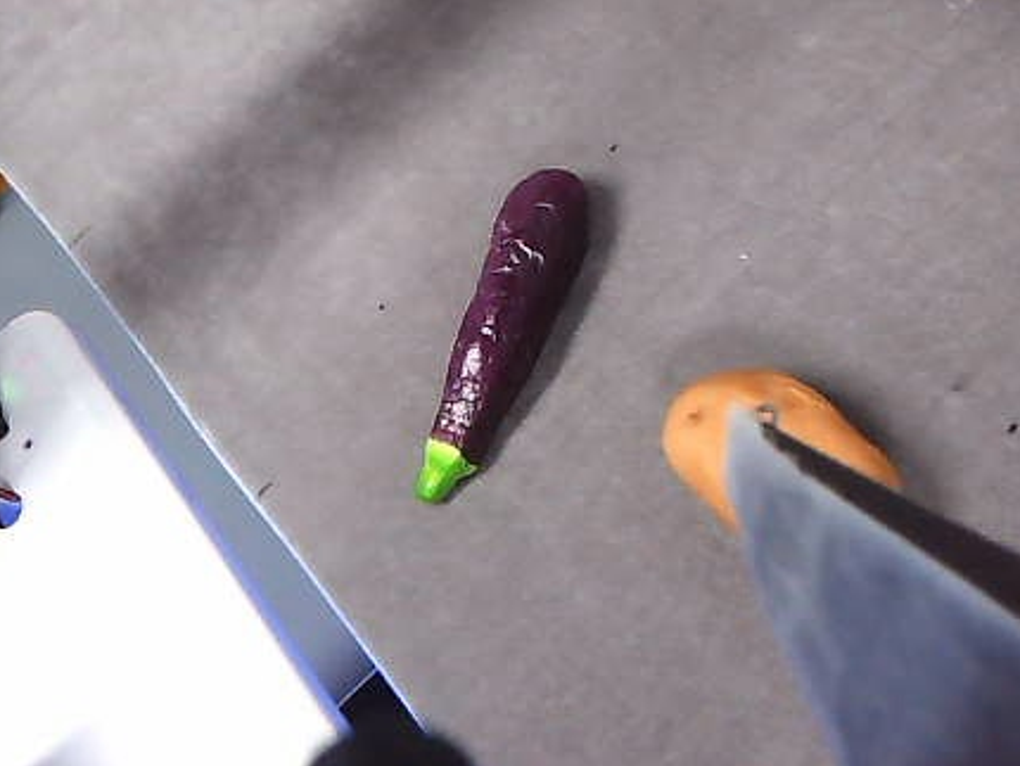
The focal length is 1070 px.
the eggplant length estimate ... 154 mm.
the eggplant real width ... 38 mm.
camera depth of the green fleck at pixel (447, 466) ... 482 mm.
